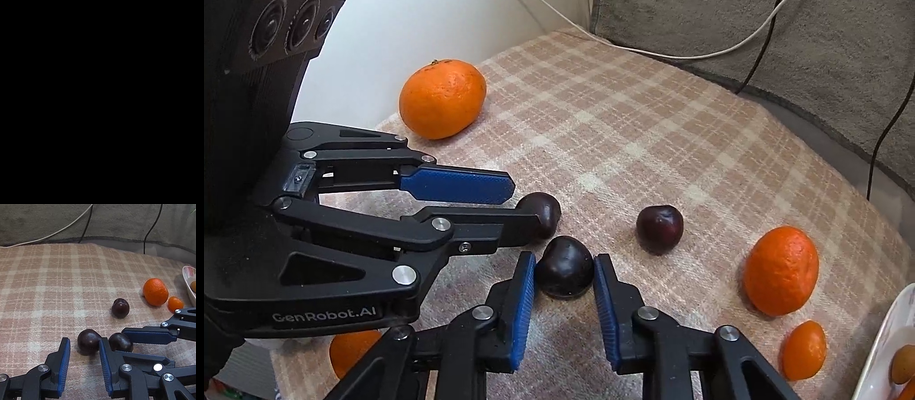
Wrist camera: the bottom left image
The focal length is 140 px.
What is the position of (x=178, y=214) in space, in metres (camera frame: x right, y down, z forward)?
(0.208, -0.219, 0.256)

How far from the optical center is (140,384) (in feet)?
0.21

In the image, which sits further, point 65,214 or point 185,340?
point 65,214

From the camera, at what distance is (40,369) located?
7.2cm

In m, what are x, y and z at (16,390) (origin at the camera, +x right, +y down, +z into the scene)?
(-0.045, 0.050, 0.057)

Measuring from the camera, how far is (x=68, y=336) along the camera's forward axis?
0.14 metres

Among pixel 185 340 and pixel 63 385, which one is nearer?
pixel 63 385

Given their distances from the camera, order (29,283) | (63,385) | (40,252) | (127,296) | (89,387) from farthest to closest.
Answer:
1. (40,252)
2. (127,296)
3. (29,283)
4. (89,387)
5. (63,385)

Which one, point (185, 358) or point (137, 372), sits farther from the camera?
point (185, 358)

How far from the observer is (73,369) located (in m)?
0.12

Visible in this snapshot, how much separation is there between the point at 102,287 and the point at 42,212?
186mm

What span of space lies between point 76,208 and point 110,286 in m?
0.17

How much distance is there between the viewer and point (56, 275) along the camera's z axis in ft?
0.62

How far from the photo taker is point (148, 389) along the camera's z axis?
0.219 feet

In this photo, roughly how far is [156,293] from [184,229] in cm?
27.7

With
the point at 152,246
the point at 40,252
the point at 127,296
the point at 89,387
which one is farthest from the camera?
the point at 152,246

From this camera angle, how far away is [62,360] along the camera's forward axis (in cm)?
8.5

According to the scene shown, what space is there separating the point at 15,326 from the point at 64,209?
224mm

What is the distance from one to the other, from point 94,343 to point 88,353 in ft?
0.05

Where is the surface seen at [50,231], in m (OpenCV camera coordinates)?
(-0.094, -0.146, 0.247)

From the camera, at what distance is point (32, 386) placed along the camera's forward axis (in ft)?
0.19

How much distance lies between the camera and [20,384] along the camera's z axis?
6.1 centimetres

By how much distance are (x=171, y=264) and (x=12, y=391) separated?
398 millimetres
